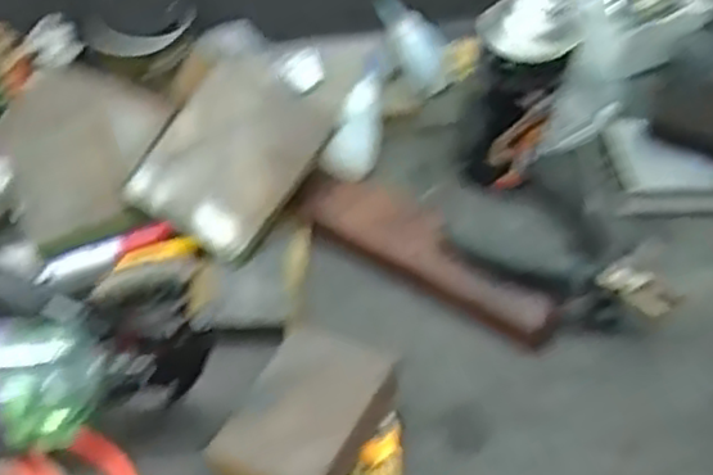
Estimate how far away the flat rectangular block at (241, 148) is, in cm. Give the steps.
Edges: (270, 63), (158, 220)
Physical size: about 12.9 cm
Apparent size = sqrt((270 - 158)^2 + (220 - 63)^2) = 193 px
Focal length: about 840 px
Distance = focal length * physical size / apparent size = 840 * 12.9 / 193 = 56.1 cm
